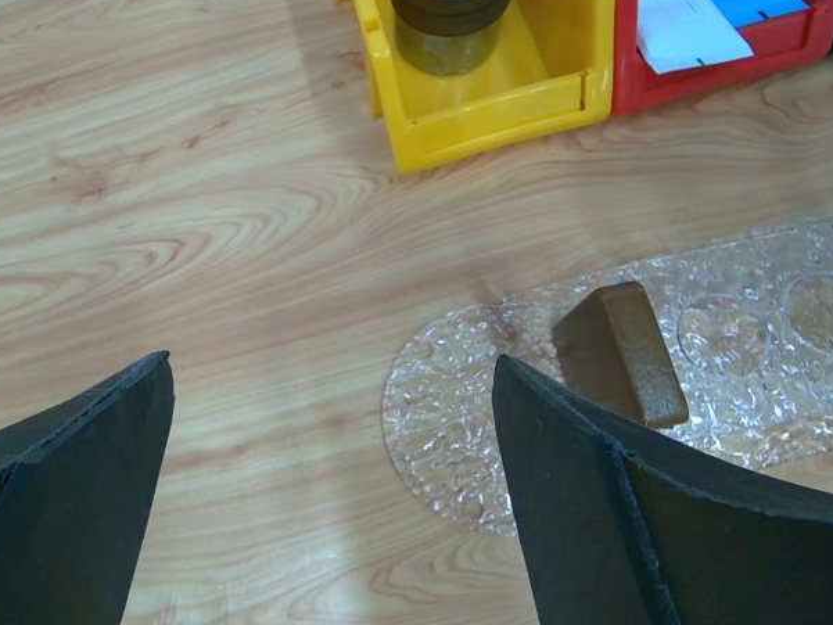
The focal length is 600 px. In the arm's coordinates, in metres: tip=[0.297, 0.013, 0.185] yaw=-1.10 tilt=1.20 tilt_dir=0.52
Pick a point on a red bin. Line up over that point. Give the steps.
Red bin: at (789, 39)
Spot straight below the gripper: (374, 431)
Error right in the picture ≈ 0.225 m
Error up in the picture ≈ 0.197 m
Picture right, in the arm's axes = (cos(yaw), sin(yaw)) = (cos(-1.10), sin(-1.10)) = (0.454, -0.891)
Picture up, in the arm's axes = (-sin(yaw), cos(yaw)) = (0.891, 0.454)
Move = error right × picture right + error up × picture up = 0.225 × (0.454, -0.891) + 0.197 × (0.891, 0.454) = (0.278, -0.111) m
Target = tip + move = (0.297, 0.013) + (0.278, -0.111) = (0.575, -0.098) m
Distance to move = √(0.278² + (-0.111)²) = 0.299 m
Lined up to begin with (within 0.02 m)? 0.299 ≥ 0.02, so no
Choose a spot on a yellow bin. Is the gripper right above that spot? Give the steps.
Yellow bin: at (535, 92)
Spot straight below the gripper: (374, 431)
Error right in the picture ≈ 0.090 m
Error up in the picture ≈ 0.168 m
Picture right, in the arm's axes = (cos(yaw), sin(yaw)) = (cos(-1.10), sin(-1.10)) = (0.454, -0.891)
Picture up, in the arm's axes = (-sin(yaw), cos(yaw)) = (0.891, 0.454)
Move = error right × picture right + error up × picture up = 0.090 × (0.454, -0.891) + 0.168 × (0.891, 0.454) = (0.191, -0.004) m
Target = tip + move = (0.297, 0.013) + (0.191, -0.004) = (0.488, 0.009) m
Distance to move = √(0.191² + (-0.004)²) = 0.191 m
Lined up (within 0.02 m)? 0.191 ≥ 0.02, so no
